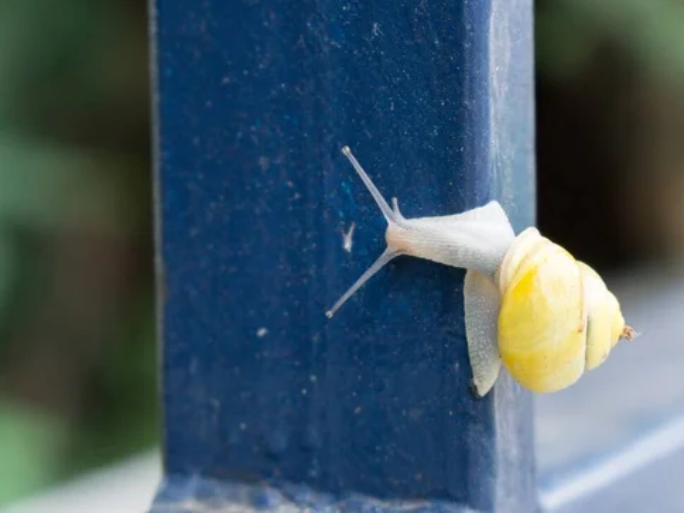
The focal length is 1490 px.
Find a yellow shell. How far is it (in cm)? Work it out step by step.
Position in the image: (553, 315)
Endpoints: (532, 228), (570, 385)
Apparent size = sqrt((570 - 532)**2 + (385 - 228)**2) = 162 px
Actual size ~ 1.9 cm
Distance = focal length * actual size / apparent size = 1490 * 1.9 / 162 = 17.5 cm
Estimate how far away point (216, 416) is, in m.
0.18
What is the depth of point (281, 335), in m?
0.17
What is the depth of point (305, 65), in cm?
16.5
